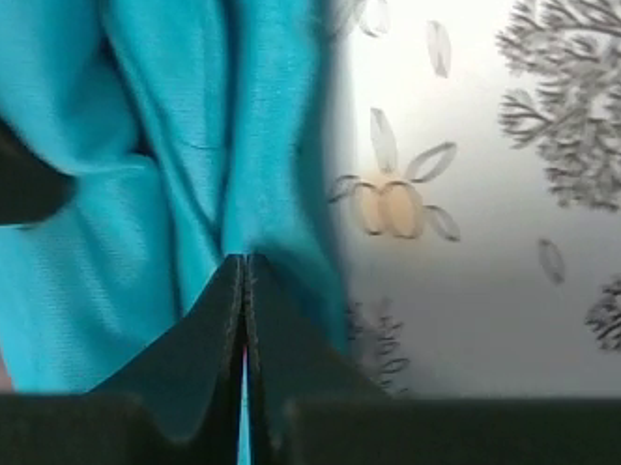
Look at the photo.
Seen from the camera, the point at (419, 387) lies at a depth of 126 millimeters.
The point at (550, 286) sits 99 millimeters from the camera.
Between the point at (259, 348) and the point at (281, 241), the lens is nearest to the point at (259, 348).
